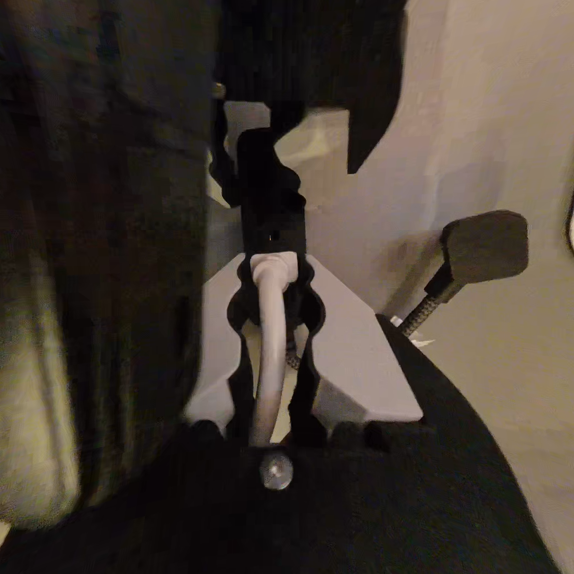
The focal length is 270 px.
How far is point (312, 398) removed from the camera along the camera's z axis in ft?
0.24

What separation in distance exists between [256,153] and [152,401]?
145mm

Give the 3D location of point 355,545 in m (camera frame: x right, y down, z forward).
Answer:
(0.010, 0.039, 0.043)

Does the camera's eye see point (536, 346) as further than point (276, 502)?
Yes

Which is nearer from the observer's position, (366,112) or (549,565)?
(549,565)

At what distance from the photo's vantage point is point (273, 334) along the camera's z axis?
9.4 centimetres

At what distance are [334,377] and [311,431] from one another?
0.459 ft

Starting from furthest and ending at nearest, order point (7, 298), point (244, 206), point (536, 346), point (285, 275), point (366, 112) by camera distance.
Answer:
point (536, 346)
point (244, 206)
point (285, 275)
point (366, 112)
point (7, 298)

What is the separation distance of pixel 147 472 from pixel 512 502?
0.07 metres

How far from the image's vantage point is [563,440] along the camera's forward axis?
0.19 meters

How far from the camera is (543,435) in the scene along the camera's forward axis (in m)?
0.19

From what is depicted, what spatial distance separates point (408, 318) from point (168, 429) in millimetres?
156

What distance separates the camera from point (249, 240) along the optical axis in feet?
0.54

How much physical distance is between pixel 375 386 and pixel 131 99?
0.244 feet

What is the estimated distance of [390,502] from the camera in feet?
0.16

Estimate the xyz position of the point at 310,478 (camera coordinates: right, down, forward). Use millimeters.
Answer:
(4, 34, 50)

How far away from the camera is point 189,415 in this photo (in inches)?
2.47

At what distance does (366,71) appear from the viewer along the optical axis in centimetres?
6.9

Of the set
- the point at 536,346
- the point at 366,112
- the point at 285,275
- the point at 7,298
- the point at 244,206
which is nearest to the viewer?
the point at 7,298

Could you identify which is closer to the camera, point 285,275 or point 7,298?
point 7,298

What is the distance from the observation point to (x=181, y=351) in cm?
5.2

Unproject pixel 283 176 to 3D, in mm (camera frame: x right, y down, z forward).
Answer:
(-2, -64, 157)

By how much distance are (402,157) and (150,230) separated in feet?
0.60
